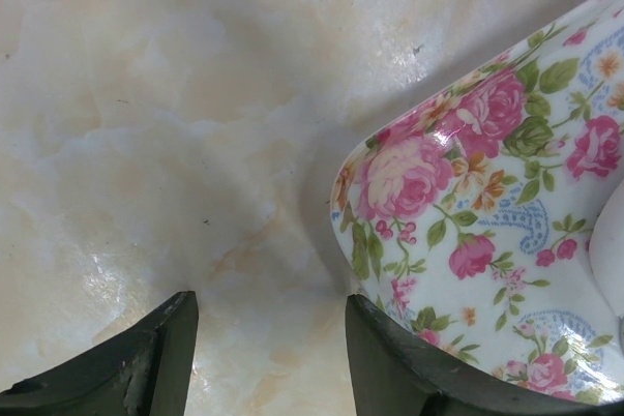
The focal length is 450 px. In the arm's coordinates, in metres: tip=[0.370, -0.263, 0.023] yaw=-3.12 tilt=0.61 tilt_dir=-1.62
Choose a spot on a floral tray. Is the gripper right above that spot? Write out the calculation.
Floral tray: at (472, 190)
Where the gripper would land: (267, 301)
Error right in the image ~ 0.066 m
Error up in the image ~ 0.038 m
Image right, in the arm's axes = (cos(yaw), sin(yaw)) = (cos(-3.12), sin(-3.12)) = (-1.000, -0.022)
Image up, in the arm's axes = (-sin(yaw), cos(yaw)) = (0.022, -1.000)
Move = error right * image right + error up * image up = 0.066 * (-1.000, -0.022) + 0.038 * (0.022, -1.000) = (-0.065, -0.039) m
Goal = tip + move = (0.370, -0.263) + (-0.065, -0.039) = (0.305, -0.302) m
Distance to move = sqrt((-0.065)**2 + (-0.039)**2) = 0.076 m
Lined up (within 0.02 m)? 0.076 >= 0.02, so no
